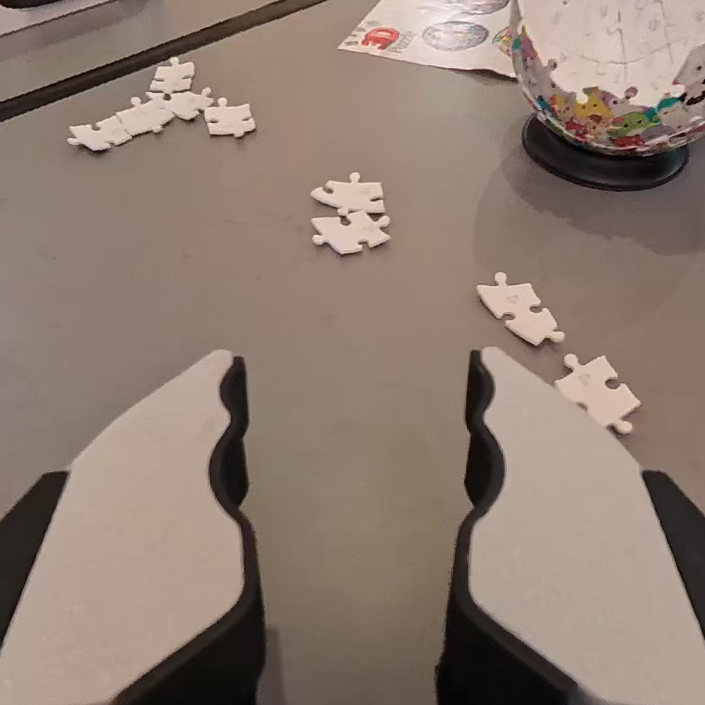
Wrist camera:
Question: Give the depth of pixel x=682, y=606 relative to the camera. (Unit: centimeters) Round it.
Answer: It's roughly 7 cm from the lens.

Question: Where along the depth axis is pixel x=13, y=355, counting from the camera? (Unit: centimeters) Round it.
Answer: 26 cm.

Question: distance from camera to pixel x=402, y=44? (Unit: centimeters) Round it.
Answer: Close to 44 cm.

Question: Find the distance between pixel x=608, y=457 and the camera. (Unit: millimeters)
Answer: Looks like 92 mm.

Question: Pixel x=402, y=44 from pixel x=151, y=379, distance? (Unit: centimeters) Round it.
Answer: 31 cm

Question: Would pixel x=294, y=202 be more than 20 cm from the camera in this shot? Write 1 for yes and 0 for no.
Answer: 1

